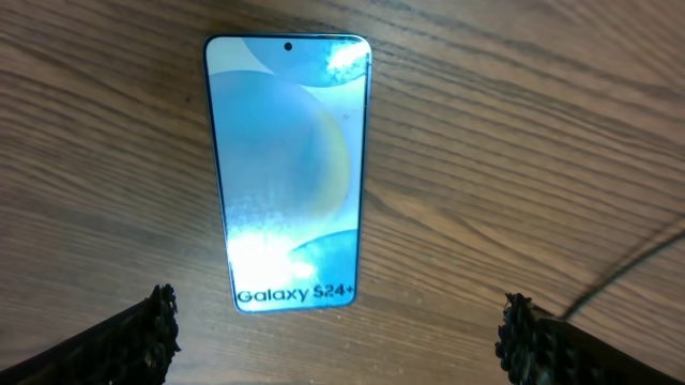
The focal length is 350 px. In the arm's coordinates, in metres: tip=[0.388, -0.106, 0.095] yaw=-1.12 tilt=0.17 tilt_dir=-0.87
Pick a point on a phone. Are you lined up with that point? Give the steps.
Phone: pixel (289, 80)
Going straight down, the gripper lands at: (311, 183)
Error right in the picture ≈ -0.009 m
Error up in the picture ≈ 0.052 m
Picture right, in the arm's axes = (cos(yaw), sin(yaw)) = (cos(-1.12), sin(-1.12)) = (0.436, -0.900)
Picture up, in the arm's axes = (-sin(yaw), cos(yaw)) = (0.900, 0.436)
Move = error right × picture right + error up × picture up = -0.009 × (0.436, -0.900) + 0.052 × (0.900, 0.436) = (0.043, 0.031) m
Target = tip + move = (0.388, -0.106) + (0.043, 0.031) = (0.431, -0.075) m
Length of the move = √(0.043² + 0.031²) = 0.053 m
Lined up (within 0.02 m)? 0.053 ≥ 0.02, so no
